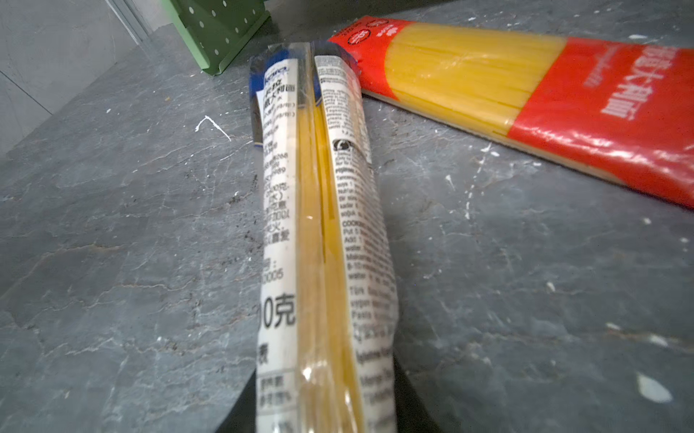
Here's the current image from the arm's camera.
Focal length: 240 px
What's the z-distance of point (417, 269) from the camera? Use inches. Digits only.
4.7
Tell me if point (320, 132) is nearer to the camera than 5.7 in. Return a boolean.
True
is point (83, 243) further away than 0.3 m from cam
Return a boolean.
False
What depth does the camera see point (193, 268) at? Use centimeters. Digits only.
15.5
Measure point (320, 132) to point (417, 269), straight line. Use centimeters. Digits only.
7.7
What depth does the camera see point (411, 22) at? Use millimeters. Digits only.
205
